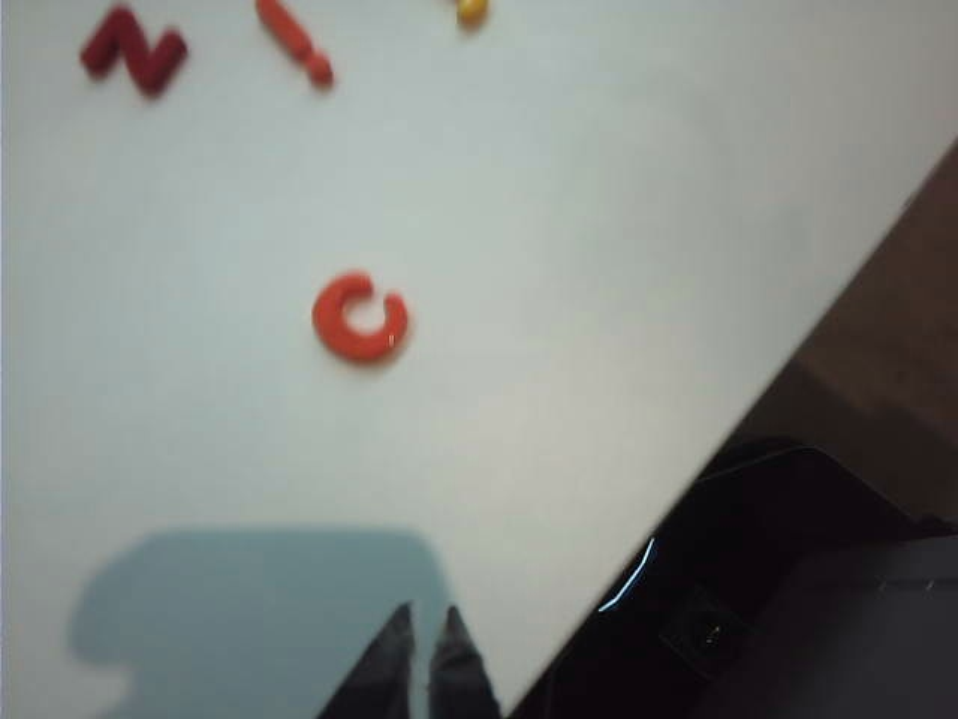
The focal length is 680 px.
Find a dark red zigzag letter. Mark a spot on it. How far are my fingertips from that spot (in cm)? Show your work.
Where the fingertips would meet: at (425, 633), depth ≈ 9.5 cm
Dark red zigzag letter: at (135, 51), depth ≈ 18.9 cm
Ahead = object depth - fingertip depth = 18.9 - 9.5 = 9.4 cm
Right of the fingertips ≈ -8.9 cm
Down from the fingertips ≈ -12.3 cm
Straight-line distance = sqrt(ahead^2 + right^2 + down^2) = sqrt(9.4^2 + (-8.9)^2 + (-12.3)^2) = 17.9 cm
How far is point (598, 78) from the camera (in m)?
0.20
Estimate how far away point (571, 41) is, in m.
0.20
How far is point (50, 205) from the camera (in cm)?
18.2
